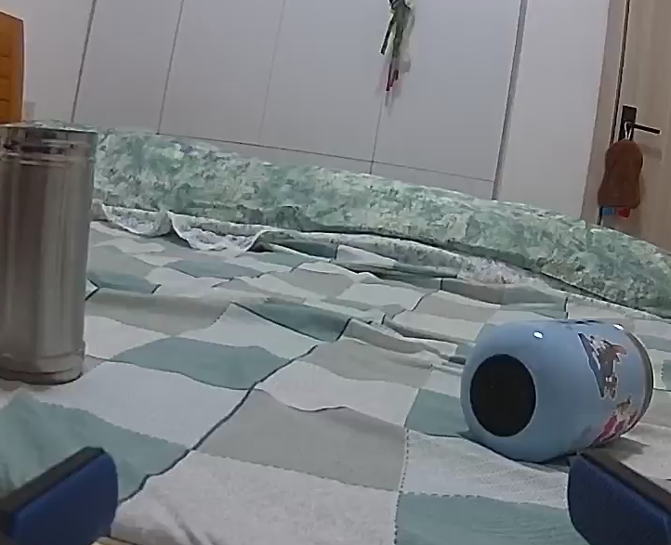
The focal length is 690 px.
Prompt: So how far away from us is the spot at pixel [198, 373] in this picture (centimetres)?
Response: 43.9 cm

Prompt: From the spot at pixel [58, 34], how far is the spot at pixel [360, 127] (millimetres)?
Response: 1280 mm

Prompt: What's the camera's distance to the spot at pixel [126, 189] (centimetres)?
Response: 136.3 cm

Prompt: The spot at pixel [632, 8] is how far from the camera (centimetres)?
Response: 213.8 cm

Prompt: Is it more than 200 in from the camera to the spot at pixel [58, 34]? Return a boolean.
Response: false

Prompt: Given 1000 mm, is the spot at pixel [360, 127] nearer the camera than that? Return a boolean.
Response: false

